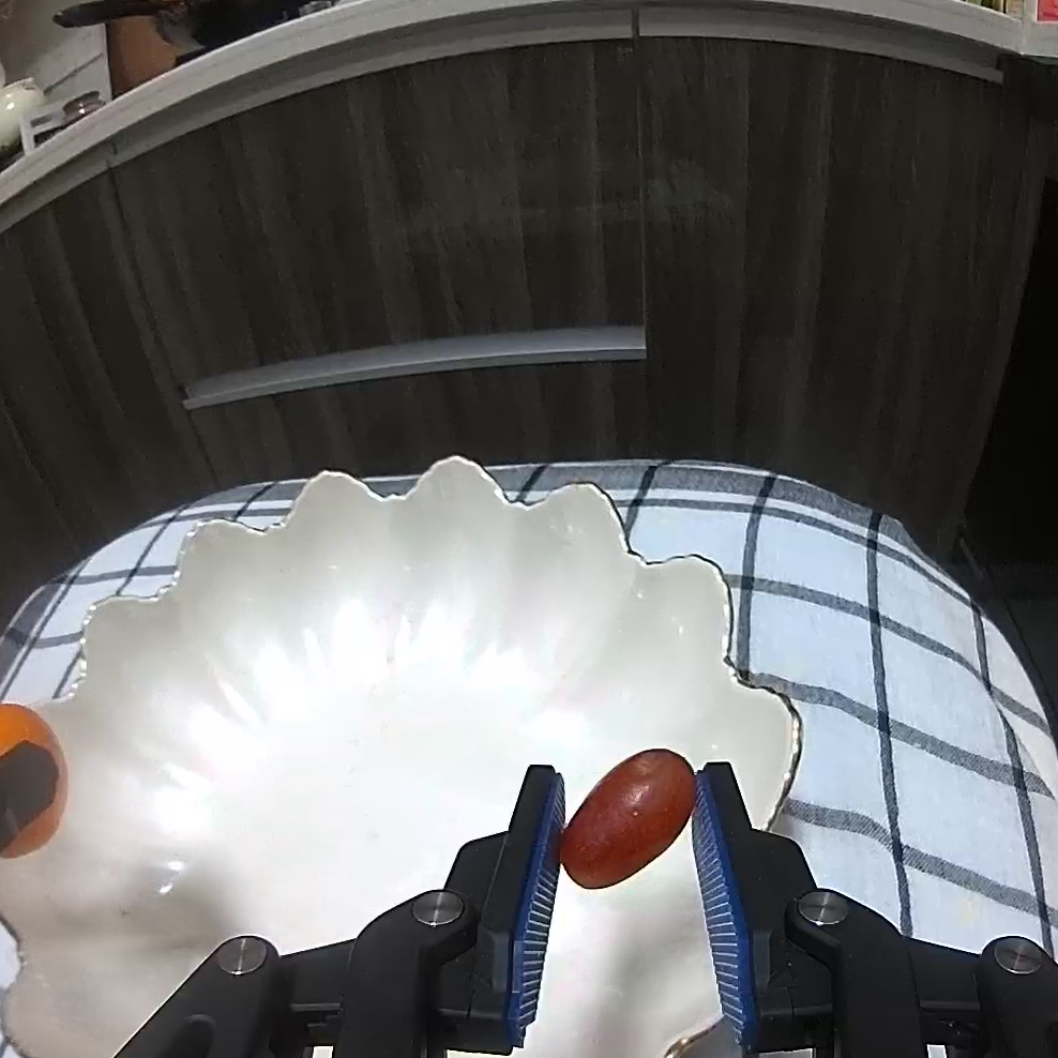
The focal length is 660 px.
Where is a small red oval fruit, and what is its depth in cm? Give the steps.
Position in the image: (638, 806)
Edges: (570, 877), (685, 761)
Apparent size = sqrt((685 - 570)^2 + (877 - 761)^2) = 163 px
Physical size ≈ 2.9 cm
Distance from the camera = focal length * physical size / apparent size = 660 * 2.9 / 163 = 11.7 cm
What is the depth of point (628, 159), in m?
0.511
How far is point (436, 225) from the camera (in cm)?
55.5
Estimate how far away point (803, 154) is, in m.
0.499
